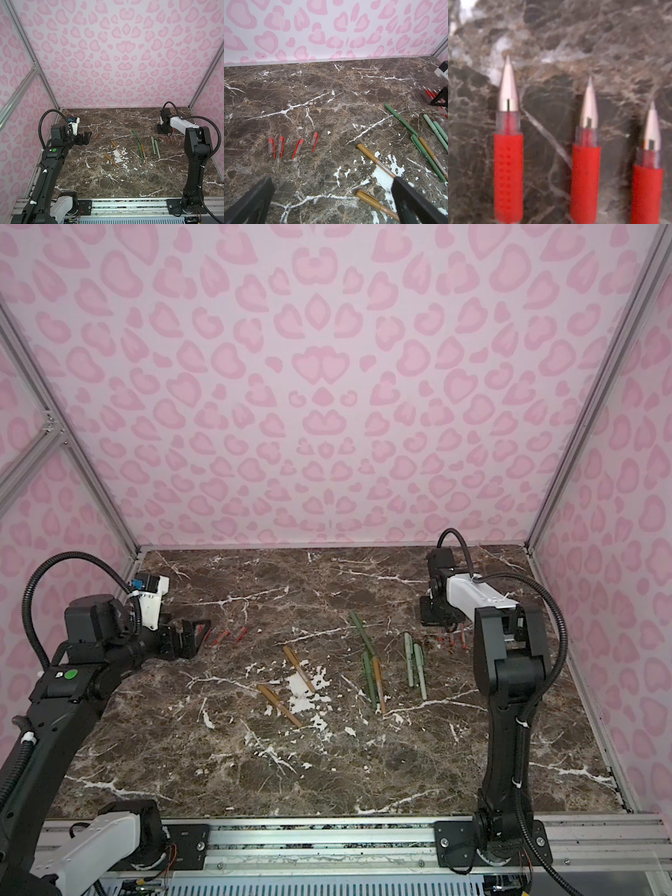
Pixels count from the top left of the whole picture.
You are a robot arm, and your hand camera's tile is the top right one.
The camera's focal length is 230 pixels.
The segment joining the end red pen near (x=508, y=175) and the surface at (x=478, y=43) has a length of 5.0 cm.
The scene depth at the end red pen near (x=508, y=175) is 7.8 cm.
Measured from the camera, the surface at (x=471, y=222) is 8.9 cm away.
The distance from the camera to the surface at (x=482, y=220) is 9.1 cm.
The depth of the surface at (x=580, y=38) is 10.0 cm.
The distance from the camera to the surface at (x=578, y=84) is 10.0 cm.
The z-distance from the camera to the surface at (x=475, y=0) is 8.6 cm.
The surface at (x=478, y=43) lies at roughly 8.7 cm from the camera.
